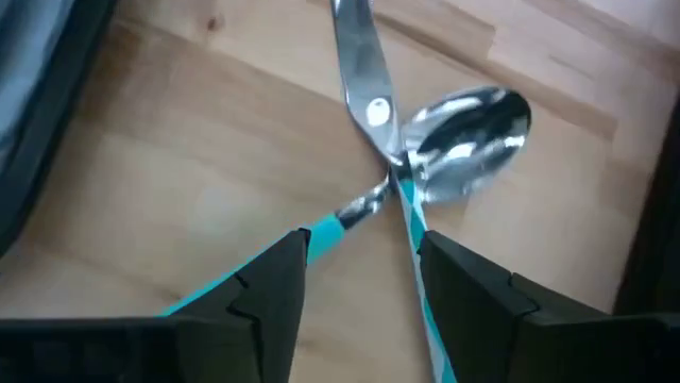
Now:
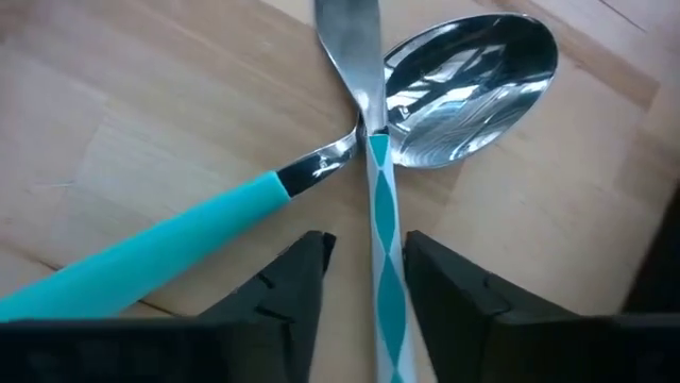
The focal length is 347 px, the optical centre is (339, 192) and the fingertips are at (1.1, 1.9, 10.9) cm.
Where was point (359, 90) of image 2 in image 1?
[388, 151]
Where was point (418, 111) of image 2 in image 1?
[433, 162]
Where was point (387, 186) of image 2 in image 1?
[418, 218]
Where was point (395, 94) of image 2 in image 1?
[414, 150]
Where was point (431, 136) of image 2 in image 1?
[445, 180]
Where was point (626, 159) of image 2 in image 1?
[601, 181]
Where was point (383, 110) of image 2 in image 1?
[406, 163]
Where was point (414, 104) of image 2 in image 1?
[430, 158]
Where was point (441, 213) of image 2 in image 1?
[459, 234]
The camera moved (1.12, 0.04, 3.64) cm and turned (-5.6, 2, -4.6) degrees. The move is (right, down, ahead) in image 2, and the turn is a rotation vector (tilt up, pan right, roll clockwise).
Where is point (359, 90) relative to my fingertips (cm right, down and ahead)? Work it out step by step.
Match in image 1: (388, 151)
Lens distortion: small
Corrected for the turn = (388, 151) rotated by (5.6, -2, 4.6) degrees = (381, 120)
Shift in y = 120 - 90 = 30 px
Pixels from centre = 120 - 192 = -72 px
Depth = (focal length * move down - pixels from centre * move ahead) / shift = (347 * 0.04 - (-72) * 3.64) / 30 = (13.88 - (-262.08)) / 30 = 275.96 / 30 = 9.2 cm
Right of the camera = (x - centre x) * depth / focal length = (359 - 339) * 9.2 / 347 = 0.5 cm
Down from the camera = (y - centre y) * depth / focal length = (90 - 192) * 9.2 / 347 = -2.7 cm
From the fingertips = (right, down, depth) - fingertips = (0.5, -2.7, 9.2) - (1.1, 1.9, 10.9) = (-0.6, -4.6, -1.7) cm
Would the fingertips close on that exact spot? no
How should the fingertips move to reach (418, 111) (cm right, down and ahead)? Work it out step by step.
Match in image 1: (433, 162)
Lens distortion: small
Corrected for the turn = (433, 162) rotated by (5.6, -2, 4.6) degrees = (425, 135)
Shift in y = 135 - 111 = 24 px
Pixels from centre = 135 - 192 = -57 px
Depth = (focal length * move down - pixels from centre * move ahead) / shift = (347 * 0.04 - (-57) * 3.64) / 24 = (13.88 - (-207.48)) / 24 = 221.36 / 24 = 9.2 cm
Right of the camera = (x - centre x) * depth / focal length = (418 - 339) * 9.2 / 347 = 2.1 cm
Down from the camera = (y - centre y) * depth / focal length = (111 - 192) * 9.2 / 347 = -2.1 cm
From the fingertips = (right, down, depth) - fingertips = (2.1, -2.1, 9.2) - (1.1, 1.9, 10.9) = (1.0, -4.0, -1.7) cm
Would the fingertips close on that exact spot? no
